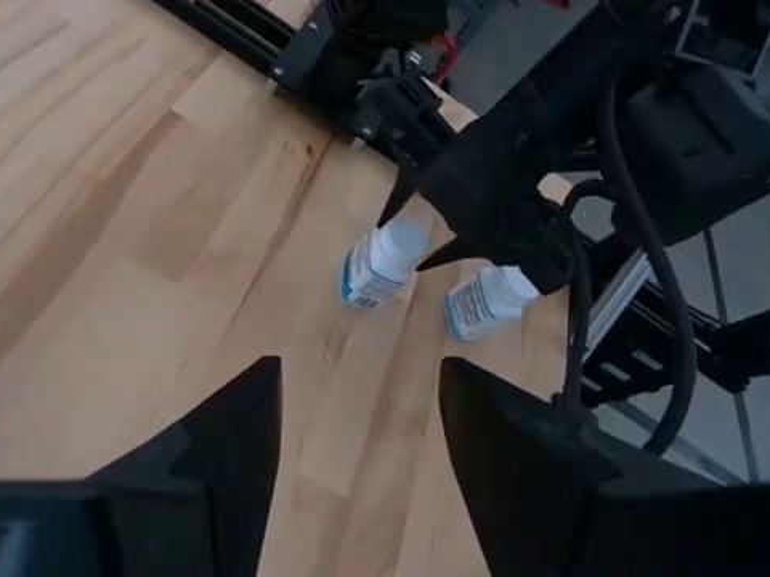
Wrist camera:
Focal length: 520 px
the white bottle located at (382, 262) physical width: 2.0 in
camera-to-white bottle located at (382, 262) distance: 16.2 in
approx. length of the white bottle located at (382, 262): 3.7 in
